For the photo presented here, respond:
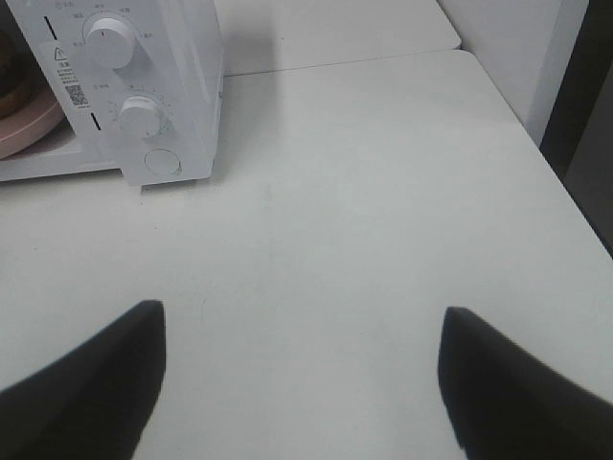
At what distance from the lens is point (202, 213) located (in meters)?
0.510

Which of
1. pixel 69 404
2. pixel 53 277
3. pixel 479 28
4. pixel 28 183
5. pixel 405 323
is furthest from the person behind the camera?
pixel 479 28

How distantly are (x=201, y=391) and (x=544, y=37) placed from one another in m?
0.482

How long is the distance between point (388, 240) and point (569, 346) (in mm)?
171

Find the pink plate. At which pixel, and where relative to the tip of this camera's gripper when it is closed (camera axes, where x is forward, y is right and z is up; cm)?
(24, 124), offset (39.5, -30.0, 12.6)

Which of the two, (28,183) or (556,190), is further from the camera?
(28,183)

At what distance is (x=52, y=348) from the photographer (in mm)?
418

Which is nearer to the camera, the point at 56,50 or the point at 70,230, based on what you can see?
the point at 56,50

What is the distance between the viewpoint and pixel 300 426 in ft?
1.160

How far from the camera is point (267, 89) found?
65.9 cm

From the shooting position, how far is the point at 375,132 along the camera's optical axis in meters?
0.575

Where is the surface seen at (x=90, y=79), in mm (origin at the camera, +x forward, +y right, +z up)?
(428, -191, 118)

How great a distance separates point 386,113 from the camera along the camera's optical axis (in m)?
0.599

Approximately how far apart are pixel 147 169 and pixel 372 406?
1.057ft

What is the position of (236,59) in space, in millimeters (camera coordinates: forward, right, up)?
(726, -106, 230)

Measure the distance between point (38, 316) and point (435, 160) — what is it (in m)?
0.427

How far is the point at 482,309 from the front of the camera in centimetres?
40.6

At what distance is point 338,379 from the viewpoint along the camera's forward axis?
14.77 inches
